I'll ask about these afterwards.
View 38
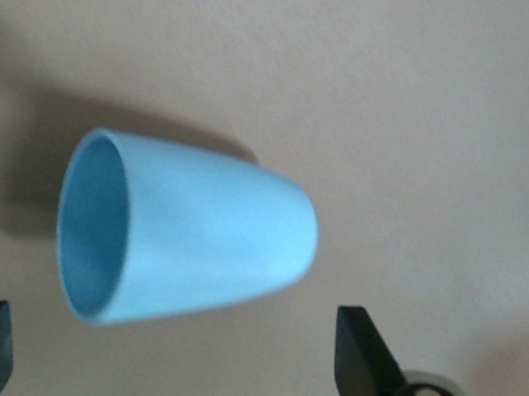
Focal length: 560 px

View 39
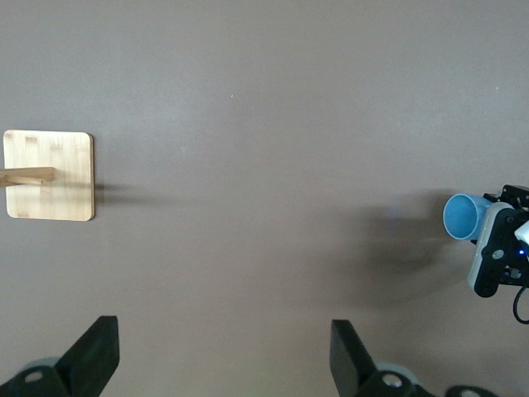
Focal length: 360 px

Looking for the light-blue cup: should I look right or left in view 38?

left

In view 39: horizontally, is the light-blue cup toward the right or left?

right

